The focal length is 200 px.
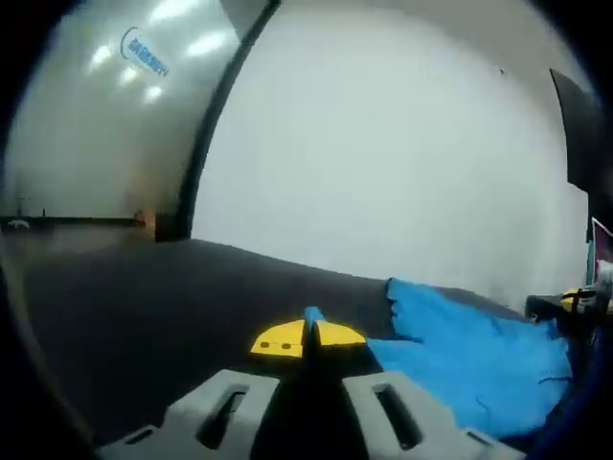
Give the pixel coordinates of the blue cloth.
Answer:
(479,350)

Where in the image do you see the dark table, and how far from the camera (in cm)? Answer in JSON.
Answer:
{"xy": [144, 307], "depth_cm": 18.0}

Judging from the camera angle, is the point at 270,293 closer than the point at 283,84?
Yes

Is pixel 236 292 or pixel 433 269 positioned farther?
pixel 433 269

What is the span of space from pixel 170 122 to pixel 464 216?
119.0 centimetres

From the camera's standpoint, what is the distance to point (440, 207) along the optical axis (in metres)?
0.691

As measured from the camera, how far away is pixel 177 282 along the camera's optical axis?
0.291 metres

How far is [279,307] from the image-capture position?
0.315 m

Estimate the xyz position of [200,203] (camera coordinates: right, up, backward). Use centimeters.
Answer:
(-44.5, 10.9, -72.7)

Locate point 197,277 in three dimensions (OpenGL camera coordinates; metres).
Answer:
(-0.221, -0.091, -0.345)

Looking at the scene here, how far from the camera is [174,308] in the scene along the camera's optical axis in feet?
0.694

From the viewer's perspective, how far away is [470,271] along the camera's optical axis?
696 mm

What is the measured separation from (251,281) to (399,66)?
1.094m

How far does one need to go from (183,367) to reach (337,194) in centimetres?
66.9

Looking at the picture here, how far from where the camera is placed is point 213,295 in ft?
0.954

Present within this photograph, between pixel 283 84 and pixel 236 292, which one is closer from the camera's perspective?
pixel 236 292

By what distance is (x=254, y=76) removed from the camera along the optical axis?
0.704 m

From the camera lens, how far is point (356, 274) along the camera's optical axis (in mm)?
713

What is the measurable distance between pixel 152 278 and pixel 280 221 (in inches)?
19.47
